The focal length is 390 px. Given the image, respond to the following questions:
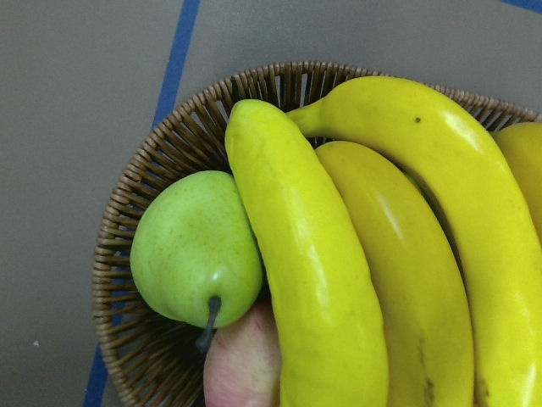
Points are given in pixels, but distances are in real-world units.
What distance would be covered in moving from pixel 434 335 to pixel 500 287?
2.9 cm

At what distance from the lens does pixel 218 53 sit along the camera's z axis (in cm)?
24.9

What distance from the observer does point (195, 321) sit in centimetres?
15.2

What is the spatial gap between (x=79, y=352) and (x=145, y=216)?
10.8 centimetres

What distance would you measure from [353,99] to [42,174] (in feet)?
0.605

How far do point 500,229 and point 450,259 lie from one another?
0.065ft

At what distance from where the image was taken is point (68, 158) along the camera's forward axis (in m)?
0.235

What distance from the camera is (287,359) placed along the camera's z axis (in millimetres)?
139

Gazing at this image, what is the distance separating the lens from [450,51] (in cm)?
26.8

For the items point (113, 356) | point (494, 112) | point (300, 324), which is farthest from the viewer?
point (494, 112)

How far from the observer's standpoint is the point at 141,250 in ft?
0.577

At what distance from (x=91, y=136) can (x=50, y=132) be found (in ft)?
0.079

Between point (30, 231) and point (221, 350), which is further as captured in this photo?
point (30, 231)

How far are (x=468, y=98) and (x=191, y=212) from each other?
16.6 cm

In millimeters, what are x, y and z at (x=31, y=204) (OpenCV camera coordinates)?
(-142, 2, 231)

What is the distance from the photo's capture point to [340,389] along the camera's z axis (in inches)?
5.00

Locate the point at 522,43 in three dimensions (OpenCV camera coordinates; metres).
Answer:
(0.177, -0.112, 0.275)

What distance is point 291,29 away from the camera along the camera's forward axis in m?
0.255

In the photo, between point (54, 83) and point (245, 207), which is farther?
point (54, 83)

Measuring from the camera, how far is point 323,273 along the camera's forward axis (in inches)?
5.34

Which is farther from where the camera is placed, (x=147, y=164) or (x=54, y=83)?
(x=54, y=83)

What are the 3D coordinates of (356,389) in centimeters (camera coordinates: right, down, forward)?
(2.8, 6.1, 12.7)

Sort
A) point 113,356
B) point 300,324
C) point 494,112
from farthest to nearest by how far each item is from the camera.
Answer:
point 494,112
point 113,356
point 300,324
